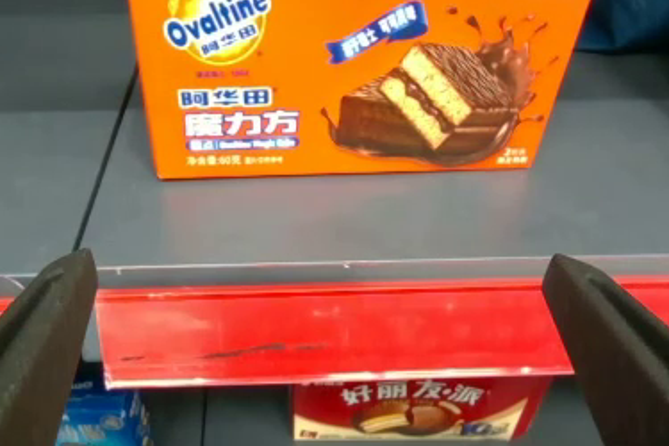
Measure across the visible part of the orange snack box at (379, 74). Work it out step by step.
True size ≈ 18.5 cm
Endpoints: (140, 74), (564, 74)
Size in the image = 564 - 140 = 424 px
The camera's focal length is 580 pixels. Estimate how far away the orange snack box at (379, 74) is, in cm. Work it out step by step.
Depth = focal length · true size / size in the image = 580 · 18.5 / 424 = 25.3 cm
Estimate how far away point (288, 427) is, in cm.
65.3
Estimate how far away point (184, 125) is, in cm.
25.2
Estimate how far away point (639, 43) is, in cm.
38.7
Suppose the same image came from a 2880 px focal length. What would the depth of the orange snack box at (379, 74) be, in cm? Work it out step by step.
Depth = focal length · true size / size in the image = 2880 · 18.5 / 424 = 125.7 cm
